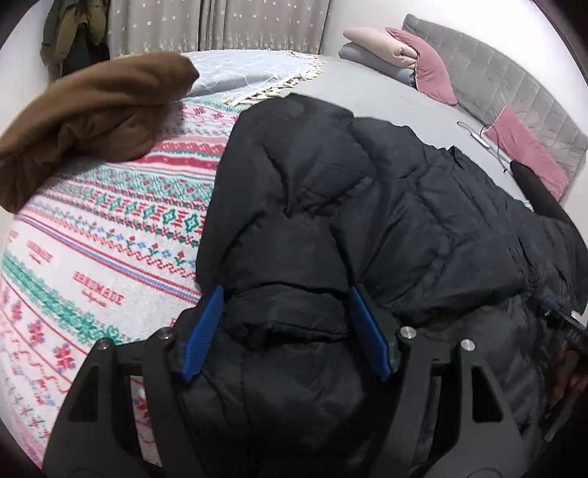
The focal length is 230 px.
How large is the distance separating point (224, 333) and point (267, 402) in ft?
0.115

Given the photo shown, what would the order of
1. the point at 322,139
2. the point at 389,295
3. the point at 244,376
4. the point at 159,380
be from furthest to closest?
the point at 322,139, the point at 389,295, the point at 244,376, the point at 159,380

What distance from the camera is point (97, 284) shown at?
0.095 metres

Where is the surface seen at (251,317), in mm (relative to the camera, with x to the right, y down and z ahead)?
(-14, 32, 84)

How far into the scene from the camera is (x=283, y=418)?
0.210ft

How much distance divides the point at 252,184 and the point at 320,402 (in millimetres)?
109

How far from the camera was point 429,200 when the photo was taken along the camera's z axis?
5.14 inches

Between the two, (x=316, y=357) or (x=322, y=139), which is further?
(x=322, y=139)

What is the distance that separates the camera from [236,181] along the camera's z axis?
0.124 m

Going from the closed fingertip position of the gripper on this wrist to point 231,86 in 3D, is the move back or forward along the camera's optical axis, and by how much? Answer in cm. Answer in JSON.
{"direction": "forward", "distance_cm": 19.1}

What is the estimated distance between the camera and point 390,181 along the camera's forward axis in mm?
131

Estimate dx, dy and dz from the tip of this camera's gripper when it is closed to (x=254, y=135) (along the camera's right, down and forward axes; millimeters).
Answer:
(-24, -107, 20)

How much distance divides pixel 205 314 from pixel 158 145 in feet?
0.632

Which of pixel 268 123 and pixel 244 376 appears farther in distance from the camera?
pixel 268 123

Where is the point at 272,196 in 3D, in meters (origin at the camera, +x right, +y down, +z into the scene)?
(-0.008, -0.020, 0.115)

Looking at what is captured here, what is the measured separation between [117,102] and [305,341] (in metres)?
0.232

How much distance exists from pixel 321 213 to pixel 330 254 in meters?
0.025

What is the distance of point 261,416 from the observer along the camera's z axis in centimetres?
6.4

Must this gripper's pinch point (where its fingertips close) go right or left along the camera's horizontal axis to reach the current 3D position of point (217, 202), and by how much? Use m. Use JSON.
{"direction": "left", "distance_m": 0.038}

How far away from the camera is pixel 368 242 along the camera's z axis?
10.8 centimetres

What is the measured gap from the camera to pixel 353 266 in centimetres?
10.1

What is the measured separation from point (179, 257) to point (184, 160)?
0.104m

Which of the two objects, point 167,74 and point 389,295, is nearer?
point 389,295

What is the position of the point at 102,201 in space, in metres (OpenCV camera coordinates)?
(-0.146, -0.027, 0.133)

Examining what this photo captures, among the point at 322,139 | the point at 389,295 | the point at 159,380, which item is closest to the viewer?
the point at 159,380

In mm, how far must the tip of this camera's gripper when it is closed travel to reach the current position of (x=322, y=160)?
83

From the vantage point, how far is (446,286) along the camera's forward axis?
0.096m
